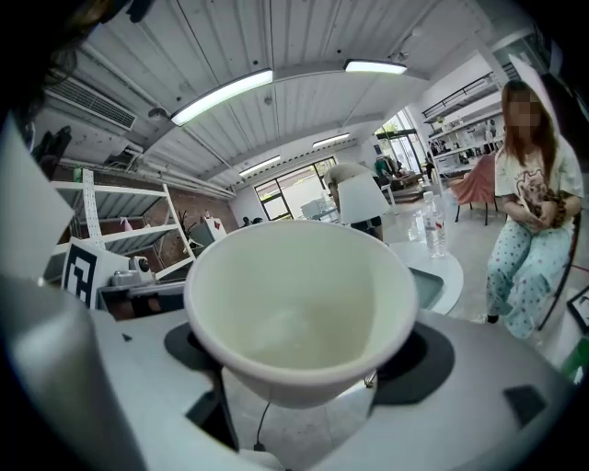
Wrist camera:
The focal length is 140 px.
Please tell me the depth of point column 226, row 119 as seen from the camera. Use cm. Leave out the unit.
175.2

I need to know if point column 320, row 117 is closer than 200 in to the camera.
Yes.

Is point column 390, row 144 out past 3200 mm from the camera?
Yes.

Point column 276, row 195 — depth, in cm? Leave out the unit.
467.8

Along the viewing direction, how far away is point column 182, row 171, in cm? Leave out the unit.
240.6

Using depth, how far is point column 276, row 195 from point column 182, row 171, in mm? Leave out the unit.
2905

